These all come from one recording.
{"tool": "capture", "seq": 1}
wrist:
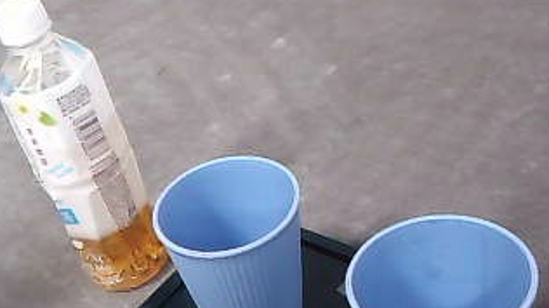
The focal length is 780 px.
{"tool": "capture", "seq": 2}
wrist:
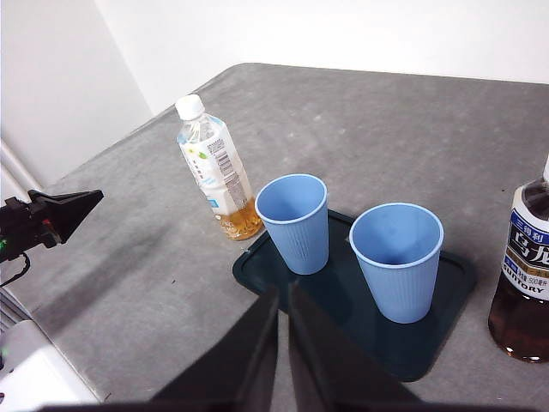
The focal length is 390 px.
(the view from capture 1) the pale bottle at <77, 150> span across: 6.2 cm
